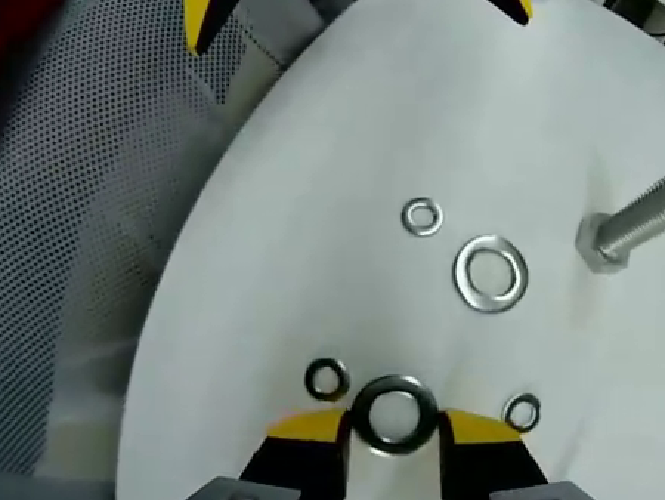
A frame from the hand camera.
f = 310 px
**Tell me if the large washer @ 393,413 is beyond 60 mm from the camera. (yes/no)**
yes

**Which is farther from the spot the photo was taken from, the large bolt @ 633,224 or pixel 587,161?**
pixel 587,161

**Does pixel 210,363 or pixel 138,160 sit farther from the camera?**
pixel 138,160

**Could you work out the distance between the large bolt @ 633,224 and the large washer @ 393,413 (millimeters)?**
133

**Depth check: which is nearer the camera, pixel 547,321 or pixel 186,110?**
pixel 547,321

